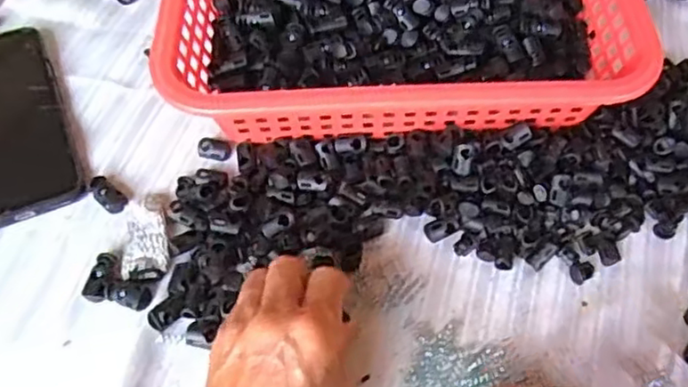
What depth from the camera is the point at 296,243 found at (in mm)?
384

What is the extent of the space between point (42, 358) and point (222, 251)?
4.38 inches

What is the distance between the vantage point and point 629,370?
1.122 ft

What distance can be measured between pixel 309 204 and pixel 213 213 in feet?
0.19

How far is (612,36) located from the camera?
0.39 meters

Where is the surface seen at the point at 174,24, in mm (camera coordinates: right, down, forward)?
(-103, -103, 385)

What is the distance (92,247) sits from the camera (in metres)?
0.40

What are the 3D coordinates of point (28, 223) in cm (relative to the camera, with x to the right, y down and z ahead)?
(-19.4, 1.8, 40.5)

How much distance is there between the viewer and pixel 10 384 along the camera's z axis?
360mm

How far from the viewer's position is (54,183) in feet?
1.36

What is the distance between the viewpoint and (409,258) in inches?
15.19

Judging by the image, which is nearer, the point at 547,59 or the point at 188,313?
the point at 188,313

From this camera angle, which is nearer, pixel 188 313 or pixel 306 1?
pixel 188 313

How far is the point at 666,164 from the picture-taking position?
15.01 inches

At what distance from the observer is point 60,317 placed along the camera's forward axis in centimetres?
37.9

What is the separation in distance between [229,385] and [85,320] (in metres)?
0.13

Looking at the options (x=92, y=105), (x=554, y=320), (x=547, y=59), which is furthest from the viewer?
(x=92, y=105)

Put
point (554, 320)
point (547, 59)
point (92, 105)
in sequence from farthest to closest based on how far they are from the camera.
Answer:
1. point (92, 105)
2. point (547, 59)
3. point (554, 320)

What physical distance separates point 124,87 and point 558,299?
0.33m

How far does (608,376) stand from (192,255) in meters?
0.25

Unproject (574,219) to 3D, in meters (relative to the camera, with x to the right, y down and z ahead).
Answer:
(0.145, 0.016, 0.386)

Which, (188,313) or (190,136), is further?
(190,136)

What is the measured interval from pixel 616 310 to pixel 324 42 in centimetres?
24.1
